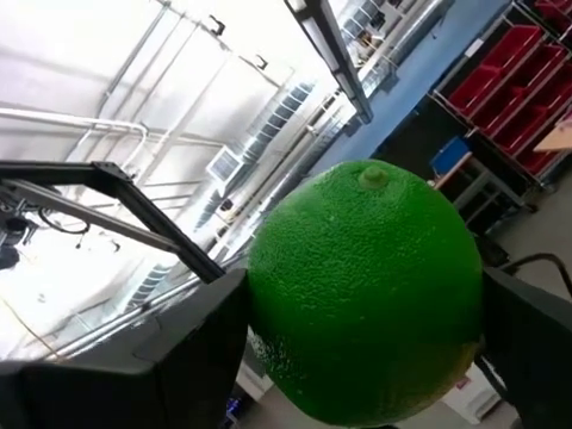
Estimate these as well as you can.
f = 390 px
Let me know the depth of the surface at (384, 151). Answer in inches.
About 185.5 inches.
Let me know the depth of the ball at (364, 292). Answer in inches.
About 3.2 inches.
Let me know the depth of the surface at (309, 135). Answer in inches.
About 195.2 inches.
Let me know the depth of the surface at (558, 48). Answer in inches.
About 144.2 inches.
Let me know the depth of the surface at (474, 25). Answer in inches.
About 169.3 inches.
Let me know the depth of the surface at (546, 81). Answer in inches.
About 145.4 inches.
